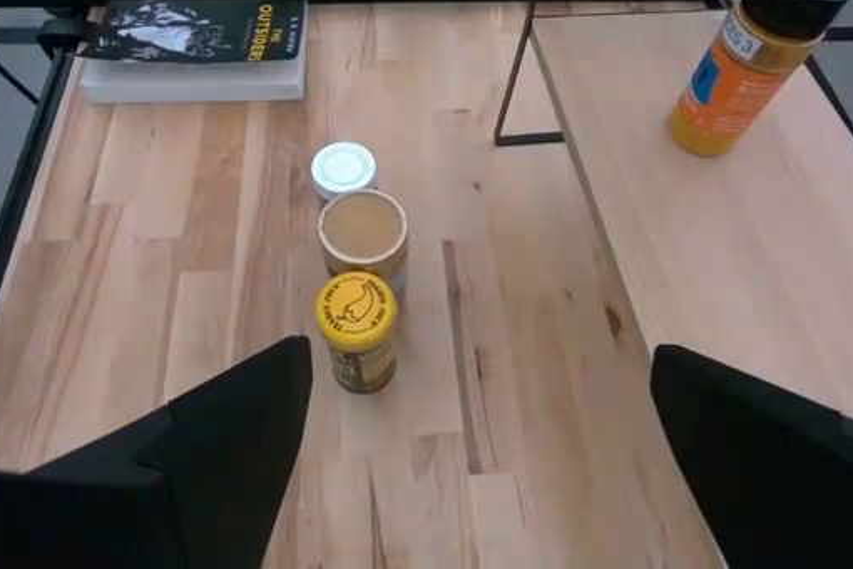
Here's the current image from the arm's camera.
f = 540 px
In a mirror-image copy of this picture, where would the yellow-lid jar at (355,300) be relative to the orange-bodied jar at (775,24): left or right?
right

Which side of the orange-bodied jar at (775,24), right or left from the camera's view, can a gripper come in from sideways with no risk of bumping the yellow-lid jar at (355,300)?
right

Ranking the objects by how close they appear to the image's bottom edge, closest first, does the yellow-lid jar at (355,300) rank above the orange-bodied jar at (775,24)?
yes

